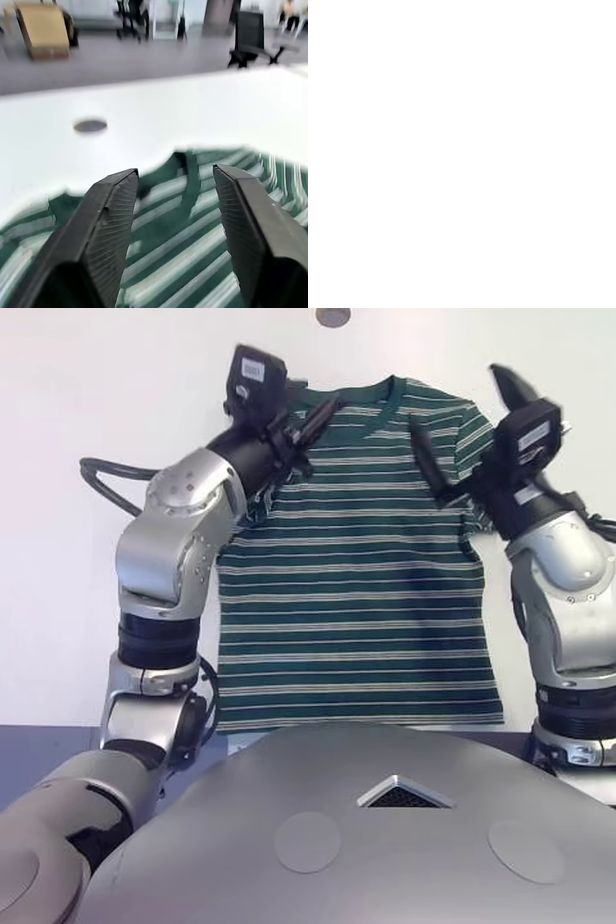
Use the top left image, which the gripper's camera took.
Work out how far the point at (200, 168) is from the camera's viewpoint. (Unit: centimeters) About 28.0 cm.
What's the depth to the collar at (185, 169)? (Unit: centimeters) Its depth is about 27.8 cm.
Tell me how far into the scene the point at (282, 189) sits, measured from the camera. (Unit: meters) 0.254 m or so.
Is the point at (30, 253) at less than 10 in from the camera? yep
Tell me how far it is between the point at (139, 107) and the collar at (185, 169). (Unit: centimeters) 20.9 cm or so.
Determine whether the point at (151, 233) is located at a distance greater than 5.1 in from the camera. yep
